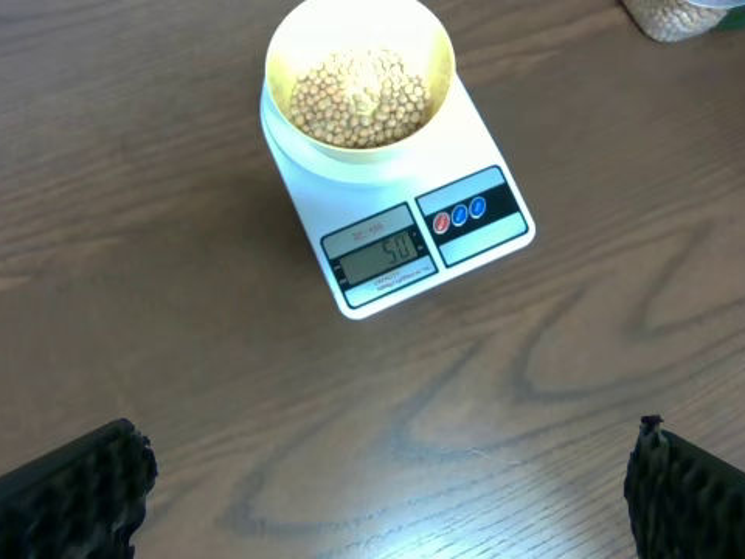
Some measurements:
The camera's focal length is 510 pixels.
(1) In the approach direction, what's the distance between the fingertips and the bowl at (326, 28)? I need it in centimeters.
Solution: 31.3 cm
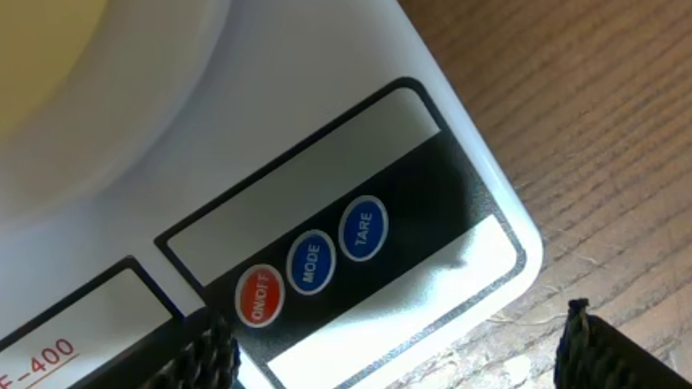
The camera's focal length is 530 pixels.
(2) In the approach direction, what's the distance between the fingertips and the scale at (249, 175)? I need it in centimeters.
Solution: 3.0 cm
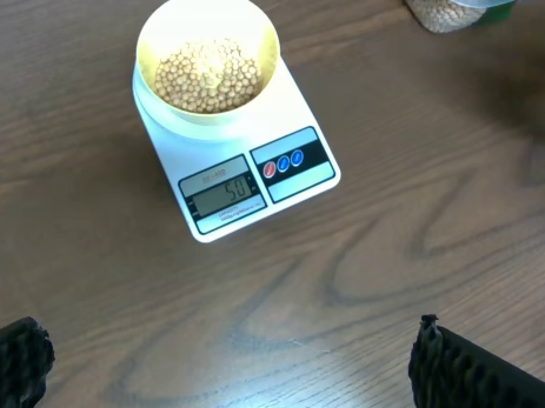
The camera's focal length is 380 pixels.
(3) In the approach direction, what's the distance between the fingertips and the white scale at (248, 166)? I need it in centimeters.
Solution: 26.9 cm
